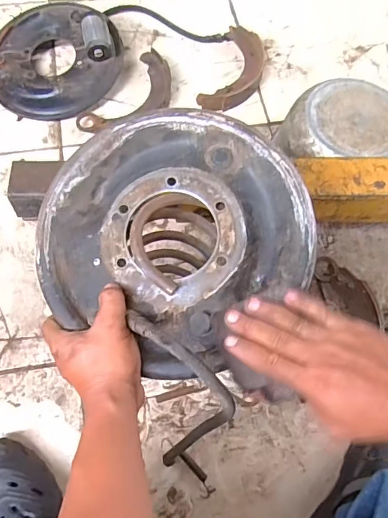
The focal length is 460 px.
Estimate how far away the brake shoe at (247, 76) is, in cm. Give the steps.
Edge pixels: (250, 31), (213, 111)
Physical span parallel to the image plane ≈ 17.8 cm
Span in the image = sqrt((250 - 213)^2 + (111 - 31)^2) = 88 px
Distance from the camera = focal length * physical span / span in the image = 460 * 17.8 / 88 = 93.0 cm
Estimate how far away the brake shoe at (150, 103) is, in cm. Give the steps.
Edge pixels: (83, 131), (160, 55)
Physical span parallel to the image plane ≈ 21.2 cm
Span in the image = sqrt((160 - 83)^2 + (131 - 55)^2) = 108 px
Distance from the camera = focal length * physical span / span in the image = 460 * 21.2 / 108 = 90.3 cm
